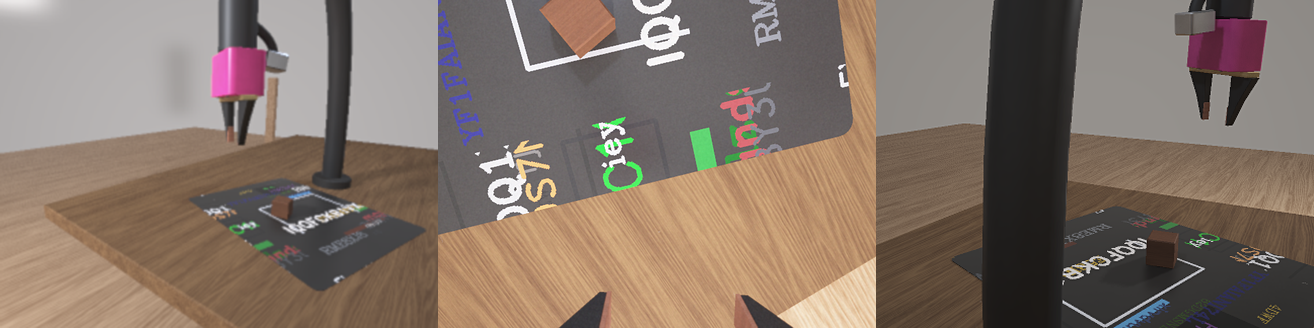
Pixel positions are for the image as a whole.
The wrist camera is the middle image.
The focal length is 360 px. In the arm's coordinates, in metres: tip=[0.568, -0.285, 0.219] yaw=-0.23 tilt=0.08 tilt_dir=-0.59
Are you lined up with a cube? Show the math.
Cube: at (579, 22)
Spot straight below the gripper: (642, 192)
Error right in the image ≈ -0.039 m
Error up in the image ≈ 0.107 m
Image right, in the arm's axes = (cos(yaw), sin(yaw)) = (cos(-0.23), sin(-0.23)) = (0.974, -0.228)
Image up, in the arm's axes = (-sin(yaw), cos(yaw)) = (0.228, 0.974)
Move = error right × image right + error up × image up = -0.039 × (0.974, -0.228) + 0.107 × (0.228, 0.974) = (-0.014, 0.113) m
New position = tip + move = (0.568, -0.285) + (-0.014, 0.113) = (0.554, -0.172) m
Length of the move = √((-0.014)² + 0.113²) = 0.114 m
Lined up (within 0.02 m)? 0.114 ≥ 0.02, so no
